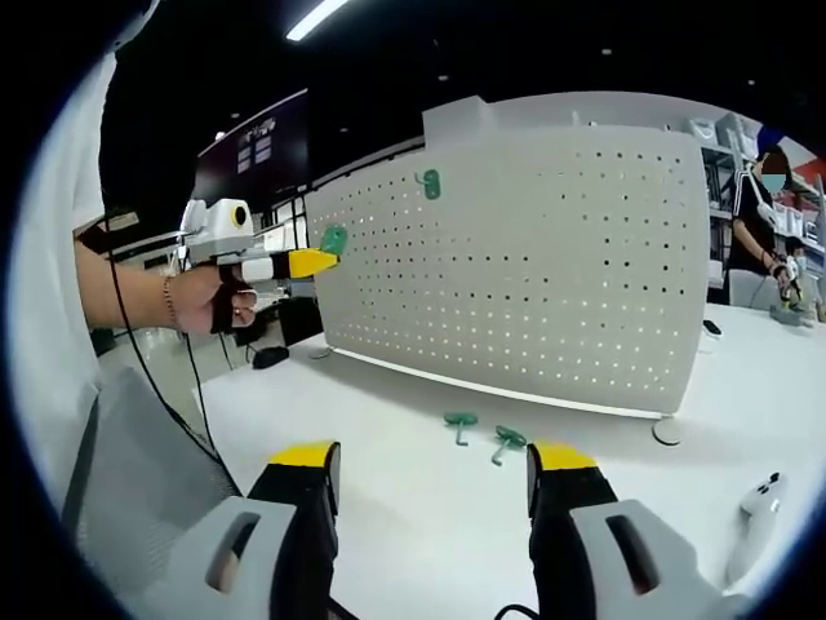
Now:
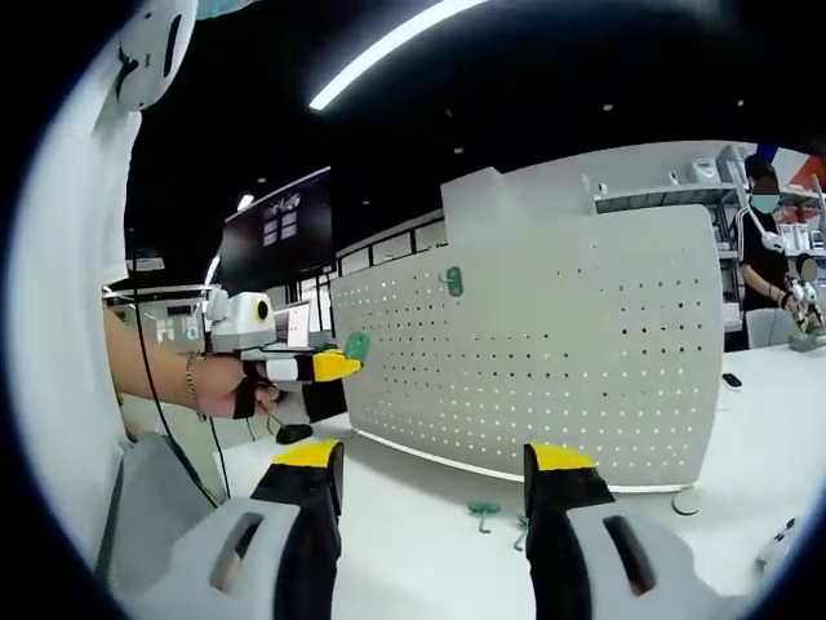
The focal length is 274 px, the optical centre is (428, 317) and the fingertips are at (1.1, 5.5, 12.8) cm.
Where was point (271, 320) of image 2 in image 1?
[249, 227]
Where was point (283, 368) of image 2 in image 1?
[258, 268]
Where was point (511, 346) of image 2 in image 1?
[489, 267]
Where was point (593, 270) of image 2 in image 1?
[574, 182]
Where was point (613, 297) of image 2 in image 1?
[595, 213]
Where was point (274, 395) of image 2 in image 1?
[251, 304]
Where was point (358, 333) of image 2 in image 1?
[335, 227]
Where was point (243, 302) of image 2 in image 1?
[220, 210]
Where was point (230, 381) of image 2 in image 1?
[207, 291]
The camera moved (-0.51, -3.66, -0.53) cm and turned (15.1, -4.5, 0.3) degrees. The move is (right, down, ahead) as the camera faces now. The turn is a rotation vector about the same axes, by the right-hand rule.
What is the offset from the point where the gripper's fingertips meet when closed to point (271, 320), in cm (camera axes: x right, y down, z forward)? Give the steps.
Same point in image 1: (249, 227)
Lens distortion: too large to triangulate
Depth by eye ≈ 29.4 cm
Right of the camera ≈ -19.1 cm
Down from the camera ≈ 0.4 cm
From the fingertips = (right, down, depth) − fingertips = (-19.1, 0.4, 29.4) − (1.1, 5.5, 12.8) = (-20.2, -5.1, 16.6) cm
Would the fingertips close on that exact spot? no
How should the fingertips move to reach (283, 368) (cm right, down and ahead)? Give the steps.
Same point in image 1: (258, 268)
Lens distortion: too large to triangulate
Depth by eye ≈ 24.1 cm
Right of the camera ≈ -14.4 cm
Down from the camera ≈ 5.1 cm
From the fingertips = (right, down, depth) − fingertips = (-14.4, 5.1, 24.1) − (1.1, 5.5, 12.8) = (-15.5, -0.4, 11.3) cm
Would the fingertips close on that exact spot? no
